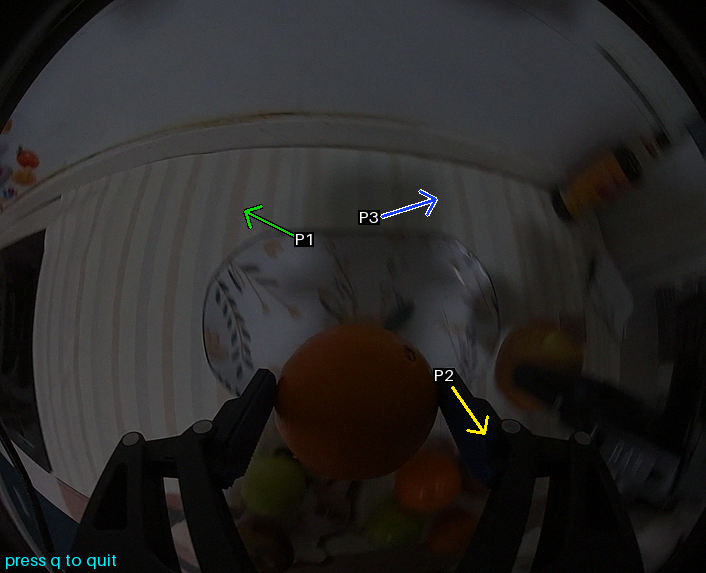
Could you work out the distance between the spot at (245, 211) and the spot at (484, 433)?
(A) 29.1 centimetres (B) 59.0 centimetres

A

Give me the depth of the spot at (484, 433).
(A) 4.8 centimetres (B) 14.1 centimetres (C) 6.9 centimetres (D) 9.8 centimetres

C

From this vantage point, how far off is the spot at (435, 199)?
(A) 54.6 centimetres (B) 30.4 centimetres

B

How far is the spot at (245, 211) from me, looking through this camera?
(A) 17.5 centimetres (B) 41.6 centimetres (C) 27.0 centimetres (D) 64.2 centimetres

C

